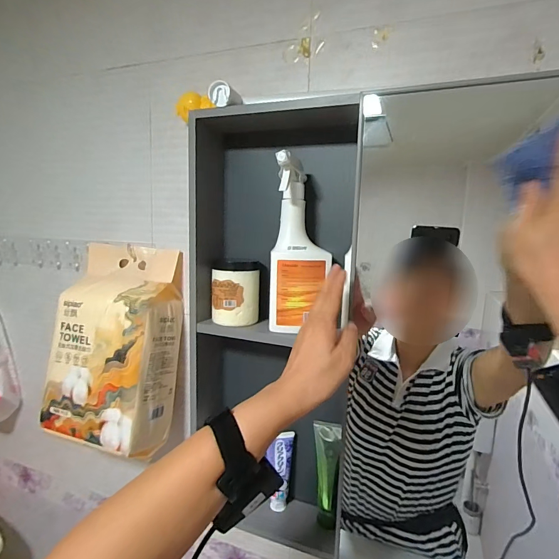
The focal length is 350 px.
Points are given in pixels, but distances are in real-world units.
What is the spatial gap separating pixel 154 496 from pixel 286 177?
0.374 meters

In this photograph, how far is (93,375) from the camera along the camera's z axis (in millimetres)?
588

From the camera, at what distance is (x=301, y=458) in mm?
603

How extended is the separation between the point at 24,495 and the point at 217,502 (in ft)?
2.895

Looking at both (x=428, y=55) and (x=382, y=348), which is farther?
(x=382, y=348)

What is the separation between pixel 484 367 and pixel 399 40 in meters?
0.584

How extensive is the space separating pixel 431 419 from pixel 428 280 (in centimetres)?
31.4

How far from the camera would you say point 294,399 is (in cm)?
32.0

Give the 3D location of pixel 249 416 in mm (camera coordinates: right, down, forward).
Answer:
(-27, 123, 315)

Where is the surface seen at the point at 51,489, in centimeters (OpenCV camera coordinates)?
(-55.5, 51.3, 86.8)

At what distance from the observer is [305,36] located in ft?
1.709

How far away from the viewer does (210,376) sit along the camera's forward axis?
0.625 metres

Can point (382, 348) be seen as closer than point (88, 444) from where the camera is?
No

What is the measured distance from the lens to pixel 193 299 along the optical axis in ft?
1.780

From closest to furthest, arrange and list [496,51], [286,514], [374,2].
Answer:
1. [496,51]
2. [374,2]
3. [286,514]

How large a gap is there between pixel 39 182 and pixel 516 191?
1.282 metres

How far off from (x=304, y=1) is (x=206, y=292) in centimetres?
45.9

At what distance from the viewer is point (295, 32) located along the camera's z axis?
0.526 m

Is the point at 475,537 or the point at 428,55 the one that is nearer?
the point at 428,55

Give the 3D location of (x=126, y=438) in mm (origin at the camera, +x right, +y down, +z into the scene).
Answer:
(-241, 252, 559)

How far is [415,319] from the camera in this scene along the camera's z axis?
0.841 metres

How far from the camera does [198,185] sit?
1.718 ft

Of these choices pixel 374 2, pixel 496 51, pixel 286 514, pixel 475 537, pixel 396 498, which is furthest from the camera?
pixel 475 537
